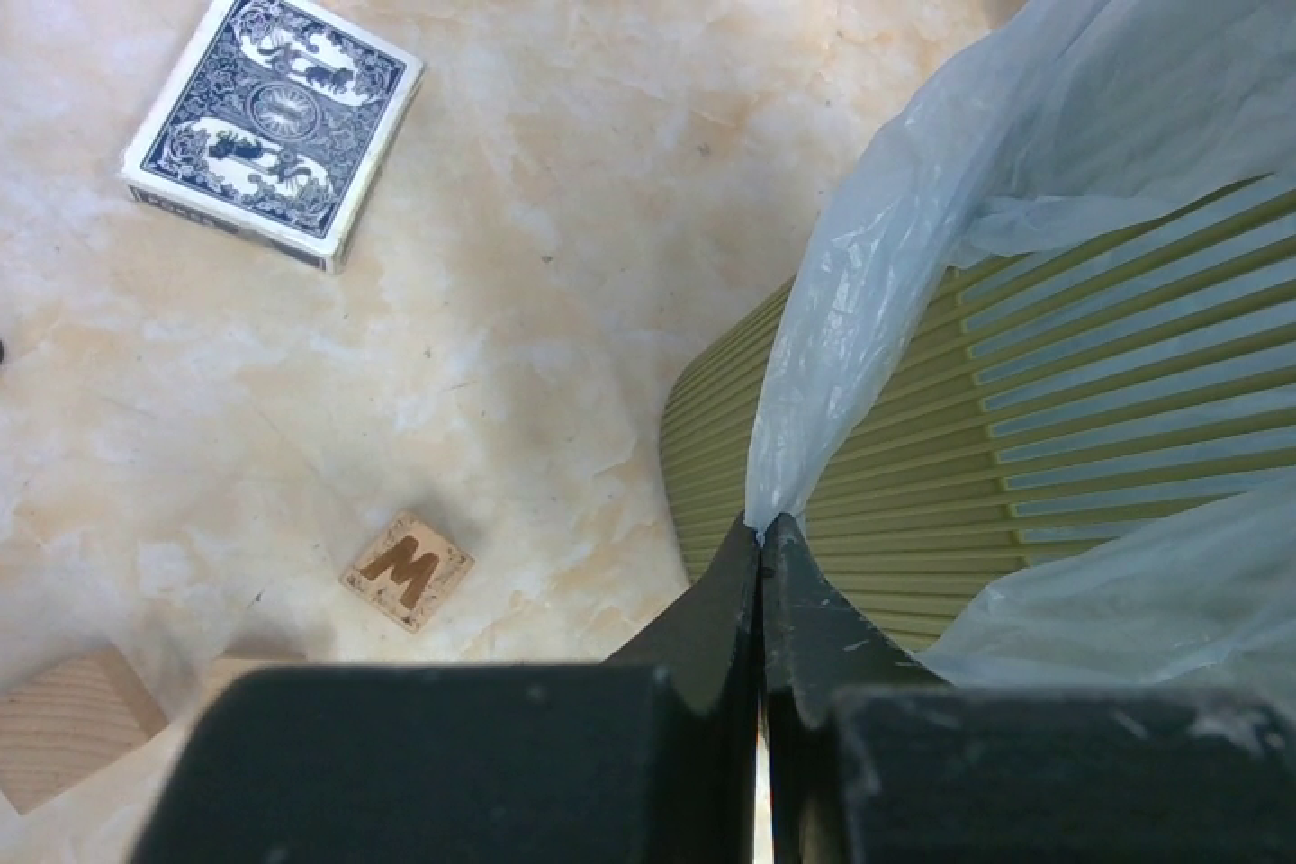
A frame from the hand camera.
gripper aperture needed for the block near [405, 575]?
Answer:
The block near [405, 575]: about 2.9 centimetres.
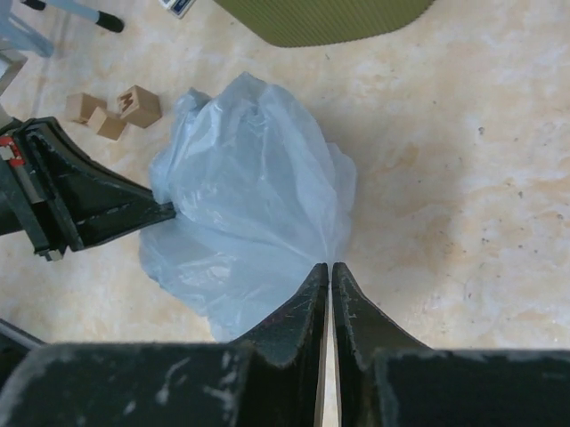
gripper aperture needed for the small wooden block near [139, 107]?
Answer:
The small wooden block near [139, 107]: about 4.7 centimetres.
